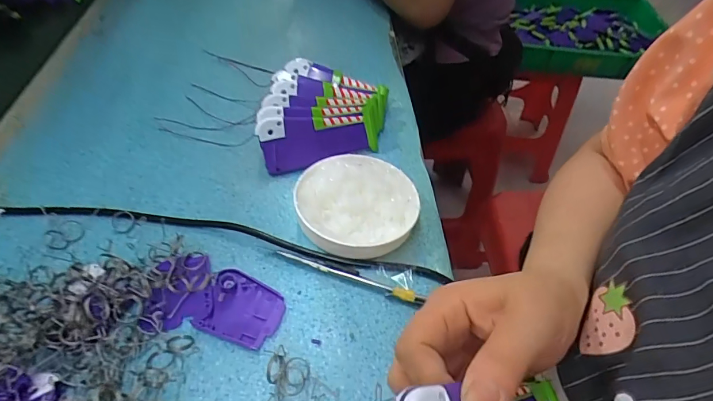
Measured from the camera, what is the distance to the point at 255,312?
1.032 ft

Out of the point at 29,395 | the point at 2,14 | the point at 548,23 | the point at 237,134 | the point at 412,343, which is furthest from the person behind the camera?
the point at 548,23

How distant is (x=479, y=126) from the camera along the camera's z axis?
0.897 metres

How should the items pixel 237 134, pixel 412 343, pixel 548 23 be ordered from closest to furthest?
pixel 412 343, pixel 237 134, pixel 548 23

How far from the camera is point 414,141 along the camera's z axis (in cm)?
46.2

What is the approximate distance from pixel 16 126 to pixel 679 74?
1.882ft

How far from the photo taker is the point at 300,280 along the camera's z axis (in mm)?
336

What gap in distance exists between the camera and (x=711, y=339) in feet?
0.606

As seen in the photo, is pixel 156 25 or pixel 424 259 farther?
pixel 156 25

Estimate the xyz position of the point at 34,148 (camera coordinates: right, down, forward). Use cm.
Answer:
(-31.0, -5.0, 40.6)

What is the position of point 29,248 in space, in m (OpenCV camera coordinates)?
(-0.261, 0.039, 0.334)

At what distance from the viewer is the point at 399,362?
214mm

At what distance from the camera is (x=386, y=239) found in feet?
1.191

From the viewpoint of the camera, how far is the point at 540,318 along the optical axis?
201 millimetres

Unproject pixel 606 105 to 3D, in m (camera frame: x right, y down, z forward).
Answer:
(0.778, -0.295, 1.319)

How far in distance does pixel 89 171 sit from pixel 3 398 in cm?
21.4

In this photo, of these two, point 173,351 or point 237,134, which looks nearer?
point 173,351

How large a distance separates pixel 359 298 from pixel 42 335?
0.212 metres

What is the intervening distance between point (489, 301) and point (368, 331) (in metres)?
0.118

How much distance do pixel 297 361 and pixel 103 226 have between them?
20.7 centimetres

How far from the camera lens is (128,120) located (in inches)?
17.66

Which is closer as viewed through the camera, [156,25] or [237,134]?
[237,134]

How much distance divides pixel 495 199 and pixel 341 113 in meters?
0.491
